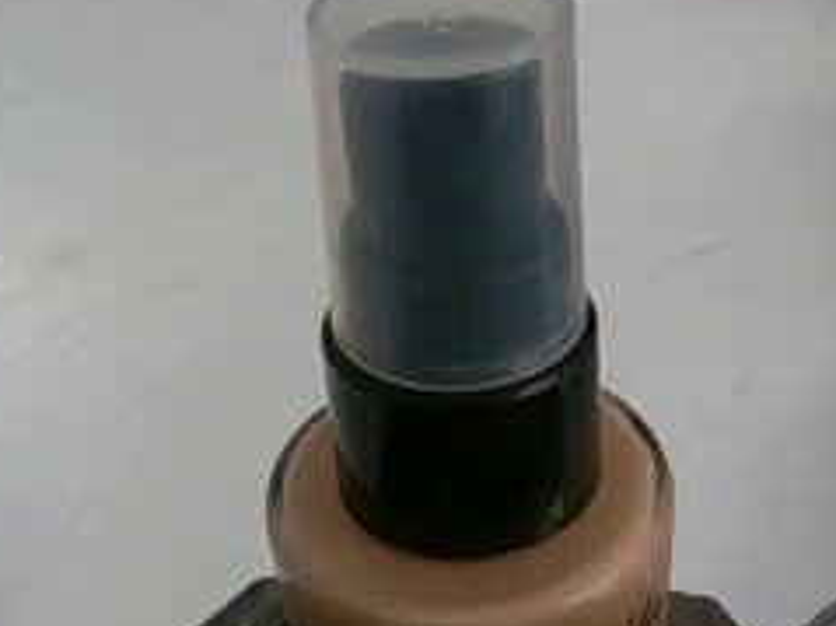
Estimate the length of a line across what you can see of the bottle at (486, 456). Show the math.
True span ≈ 3.3 cm
Edge pixels: (281, 456), (662, 456)
Span in the image = 662 - 281 = 381 px
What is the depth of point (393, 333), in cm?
10.0
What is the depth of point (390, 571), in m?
0.111
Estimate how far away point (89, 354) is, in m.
0.262
